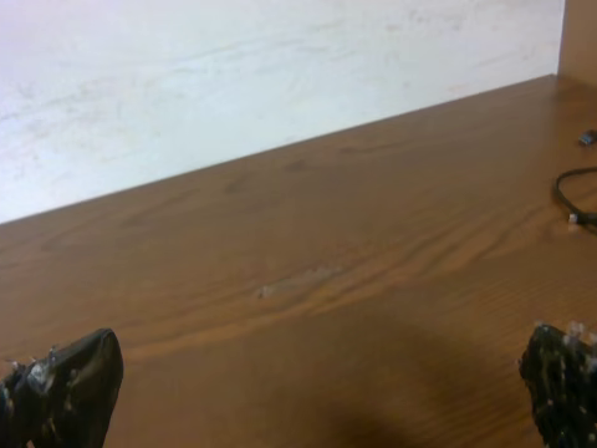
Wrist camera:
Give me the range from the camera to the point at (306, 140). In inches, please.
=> Approx. 24.6 inches.
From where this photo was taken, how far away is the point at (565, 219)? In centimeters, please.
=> Approx. 35.8 centimeters.
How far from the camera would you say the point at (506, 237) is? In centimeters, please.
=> Approx. 35.6 centimeters.
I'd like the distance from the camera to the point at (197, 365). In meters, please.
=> Approx. 0.314 meters.
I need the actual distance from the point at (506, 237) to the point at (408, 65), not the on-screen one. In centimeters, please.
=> Approx. 34.5 centimeters.
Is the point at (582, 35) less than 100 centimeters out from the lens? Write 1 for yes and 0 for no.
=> 1
